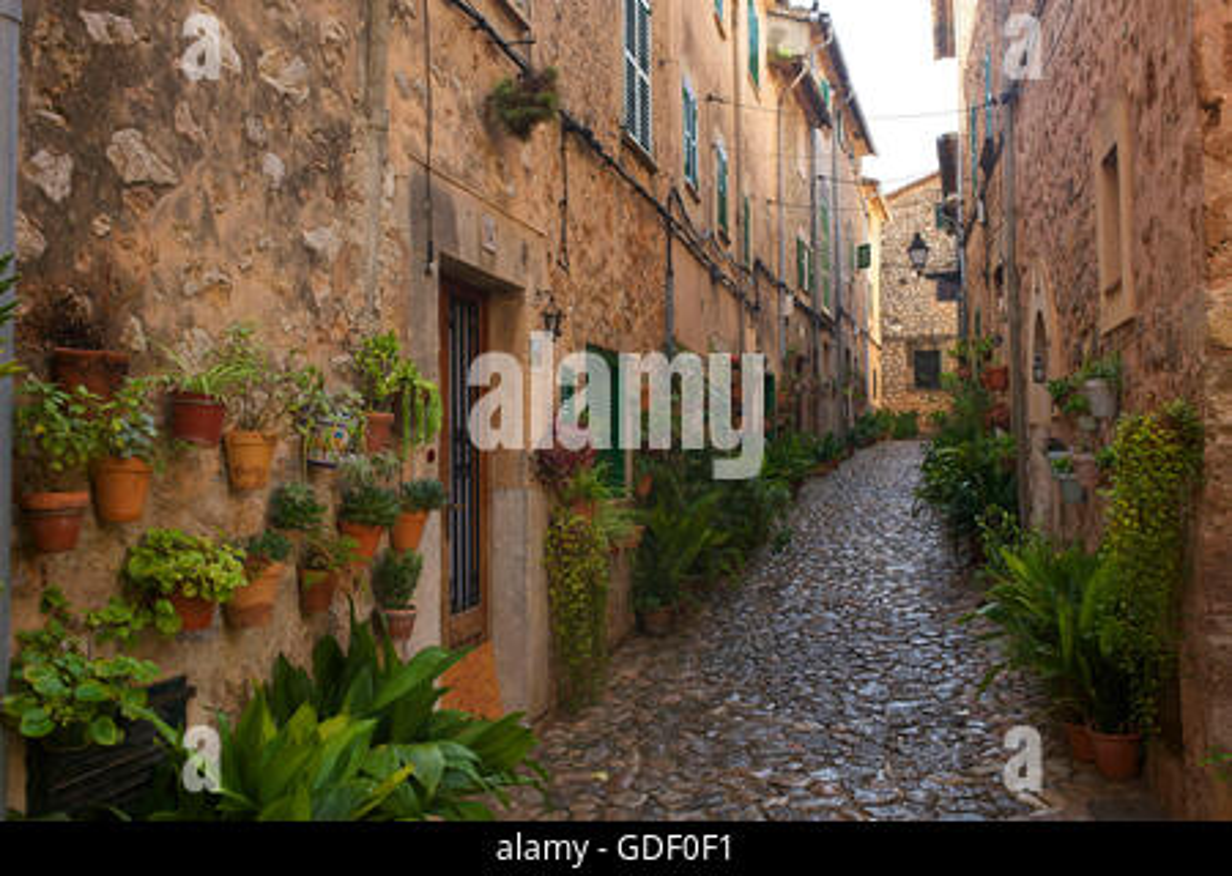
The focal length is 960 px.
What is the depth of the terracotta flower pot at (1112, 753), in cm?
409.8
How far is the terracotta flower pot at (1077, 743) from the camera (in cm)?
431.6
